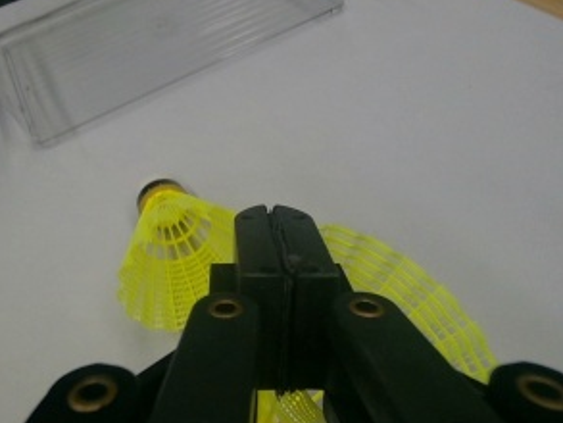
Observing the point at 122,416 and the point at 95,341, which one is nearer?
the point at 122,416

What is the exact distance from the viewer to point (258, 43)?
309 millimetres

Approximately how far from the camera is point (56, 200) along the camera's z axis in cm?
23.6

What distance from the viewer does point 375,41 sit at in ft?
0.986

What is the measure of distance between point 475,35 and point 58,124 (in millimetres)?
291

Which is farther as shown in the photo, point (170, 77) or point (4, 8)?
point (4, 8)

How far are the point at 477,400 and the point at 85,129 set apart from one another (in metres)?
0.278

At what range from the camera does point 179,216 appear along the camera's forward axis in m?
0.201

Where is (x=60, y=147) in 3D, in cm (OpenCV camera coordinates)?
(-14.7, -4.3, 26.2)

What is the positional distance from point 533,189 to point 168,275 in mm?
186

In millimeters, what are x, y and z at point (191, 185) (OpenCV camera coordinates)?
(-52, -15, 236)

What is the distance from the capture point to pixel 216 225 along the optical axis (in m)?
0.203

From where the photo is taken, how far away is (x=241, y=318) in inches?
2.74

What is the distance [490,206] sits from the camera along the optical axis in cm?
21.8

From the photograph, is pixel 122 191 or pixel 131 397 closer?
pixel 131 397

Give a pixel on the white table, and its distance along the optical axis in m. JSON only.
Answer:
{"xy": [450, 127], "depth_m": 0.250}

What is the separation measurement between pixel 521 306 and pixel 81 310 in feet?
0.657

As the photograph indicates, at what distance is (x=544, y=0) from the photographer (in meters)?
0.323

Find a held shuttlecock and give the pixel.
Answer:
(406, 297)
